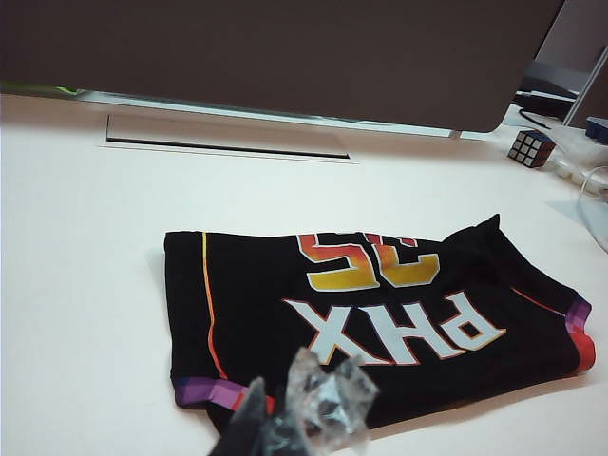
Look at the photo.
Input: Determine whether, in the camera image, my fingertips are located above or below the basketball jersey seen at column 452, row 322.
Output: Below.
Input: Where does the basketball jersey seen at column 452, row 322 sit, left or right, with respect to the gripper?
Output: Right.
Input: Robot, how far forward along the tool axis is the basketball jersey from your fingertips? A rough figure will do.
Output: 0.27m.
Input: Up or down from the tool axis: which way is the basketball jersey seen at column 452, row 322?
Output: Down.
